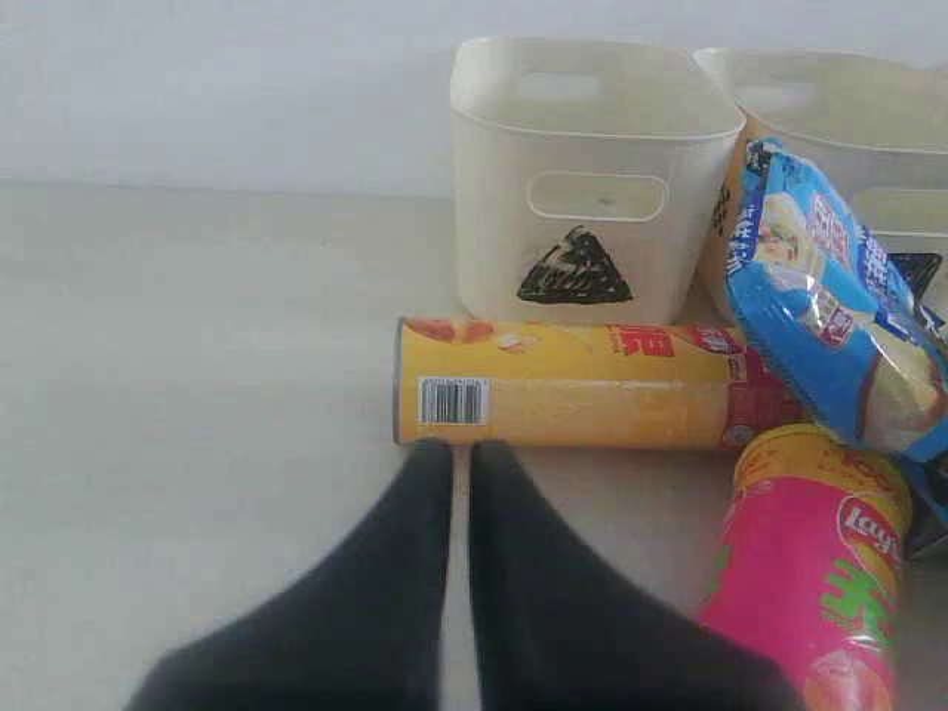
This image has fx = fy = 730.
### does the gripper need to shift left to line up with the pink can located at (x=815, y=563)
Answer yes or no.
no

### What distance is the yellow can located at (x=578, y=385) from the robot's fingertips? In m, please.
0.224m

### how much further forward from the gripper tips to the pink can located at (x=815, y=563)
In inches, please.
4.1in

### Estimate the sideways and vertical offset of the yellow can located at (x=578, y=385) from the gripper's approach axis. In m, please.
0.048m right, 0.075m down

